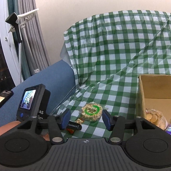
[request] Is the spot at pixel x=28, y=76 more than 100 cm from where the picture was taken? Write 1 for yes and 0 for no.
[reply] 0
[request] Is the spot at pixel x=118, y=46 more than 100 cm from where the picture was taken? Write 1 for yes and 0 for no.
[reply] 0
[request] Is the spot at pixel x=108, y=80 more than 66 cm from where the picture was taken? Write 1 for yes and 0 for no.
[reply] 0
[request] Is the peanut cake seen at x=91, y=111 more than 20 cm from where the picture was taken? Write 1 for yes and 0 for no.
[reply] 1
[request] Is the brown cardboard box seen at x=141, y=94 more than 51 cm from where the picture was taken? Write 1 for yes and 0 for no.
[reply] 0
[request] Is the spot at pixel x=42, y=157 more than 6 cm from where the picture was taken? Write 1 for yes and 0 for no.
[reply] 0
